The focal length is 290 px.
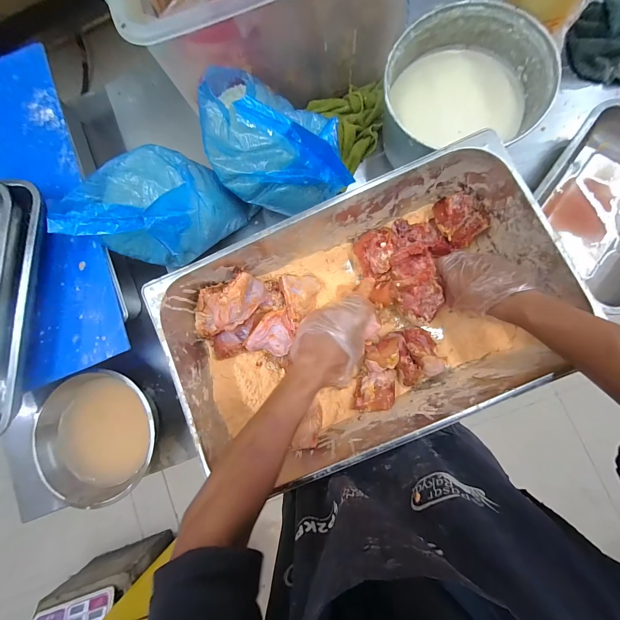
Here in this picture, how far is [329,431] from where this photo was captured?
0.456m

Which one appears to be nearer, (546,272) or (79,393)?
(546,272)

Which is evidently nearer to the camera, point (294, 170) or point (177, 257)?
point (294, 170)

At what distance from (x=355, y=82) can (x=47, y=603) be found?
5.980ft

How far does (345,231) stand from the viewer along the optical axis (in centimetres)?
47.8

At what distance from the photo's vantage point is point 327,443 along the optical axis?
1.351 feet

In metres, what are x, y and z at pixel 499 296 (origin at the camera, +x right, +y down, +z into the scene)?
(0.237, -0.016, 0.360)

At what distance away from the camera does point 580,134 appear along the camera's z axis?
0.454 meters

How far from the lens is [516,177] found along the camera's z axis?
0.365 metres

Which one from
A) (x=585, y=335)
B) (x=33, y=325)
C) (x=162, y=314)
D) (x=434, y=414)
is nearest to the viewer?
(x=585, y=335)

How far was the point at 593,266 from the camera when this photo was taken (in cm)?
47.3

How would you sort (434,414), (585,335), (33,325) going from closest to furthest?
(585,335)
(434,414)
(33,325)

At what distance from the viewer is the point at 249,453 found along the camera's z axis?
29.3 centimetres

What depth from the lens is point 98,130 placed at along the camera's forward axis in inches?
24.06

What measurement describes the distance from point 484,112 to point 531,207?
226mm

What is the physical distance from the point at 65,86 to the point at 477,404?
7.512 feet

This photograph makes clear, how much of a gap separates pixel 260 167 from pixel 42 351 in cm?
44.4

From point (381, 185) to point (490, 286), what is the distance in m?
0.199

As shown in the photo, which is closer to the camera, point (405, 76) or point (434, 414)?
point (434, 414)

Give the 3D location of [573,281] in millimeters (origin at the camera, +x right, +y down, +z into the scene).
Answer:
(318, -34, 346)

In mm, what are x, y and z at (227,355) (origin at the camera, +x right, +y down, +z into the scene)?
(-135, 74, 470)

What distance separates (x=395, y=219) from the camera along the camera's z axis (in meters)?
0.502

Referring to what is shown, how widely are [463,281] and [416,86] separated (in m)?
0.346
